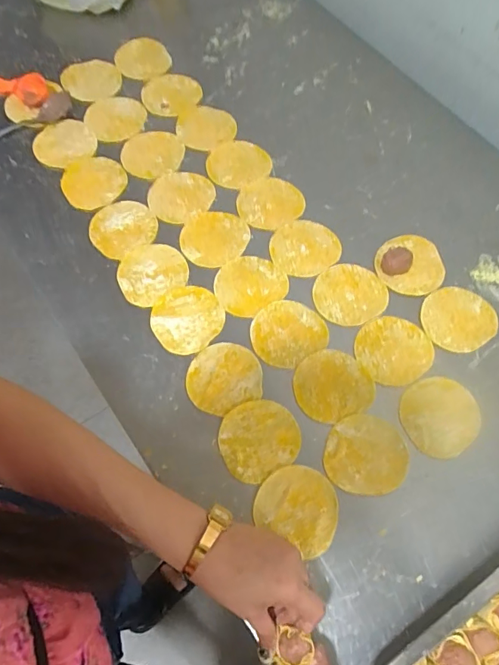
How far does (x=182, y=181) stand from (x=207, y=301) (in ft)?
0.61

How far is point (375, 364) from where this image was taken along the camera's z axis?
19.71 inches

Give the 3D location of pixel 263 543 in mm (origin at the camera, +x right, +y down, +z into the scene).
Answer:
(11, 168, 349)

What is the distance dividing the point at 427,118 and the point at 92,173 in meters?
0.46

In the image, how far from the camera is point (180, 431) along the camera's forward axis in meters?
0.47

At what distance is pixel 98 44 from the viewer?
914mm

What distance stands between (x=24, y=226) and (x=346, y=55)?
0.51m

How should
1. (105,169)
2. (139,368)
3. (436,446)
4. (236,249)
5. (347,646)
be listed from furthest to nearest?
(105,169) → (236,249) → (139,368) → (436,446) → (347,646)

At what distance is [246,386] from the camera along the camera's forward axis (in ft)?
1.60

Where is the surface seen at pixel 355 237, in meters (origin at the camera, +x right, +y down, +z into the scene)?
(0.132, -0.116, 0.579)

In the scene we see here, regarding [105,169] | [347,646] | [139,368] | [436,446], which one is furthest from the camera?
[105,169]

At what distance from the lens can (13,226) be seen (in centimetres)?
61.5

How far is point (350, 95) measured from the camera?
0.68 m

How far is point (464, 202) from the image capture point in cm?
60.1

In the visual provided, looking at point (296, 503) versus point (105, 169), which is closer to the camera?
point (296, 503)

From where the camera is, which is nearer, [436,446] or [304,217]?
[436,446]

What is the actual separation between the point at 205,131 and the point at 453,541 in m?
0.58

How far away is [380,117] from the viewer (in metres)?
0.67

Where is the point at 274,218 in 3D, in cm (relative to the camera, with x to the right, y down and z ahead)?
(3.2, -14.1, 59.8)

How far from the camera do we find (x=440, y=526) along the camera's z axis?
1.377 ft

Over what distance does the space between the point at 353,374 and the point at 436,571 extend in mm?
207

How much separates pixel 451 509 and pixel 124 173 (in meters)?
0.56

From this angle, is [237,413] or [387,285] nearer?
[237,413]
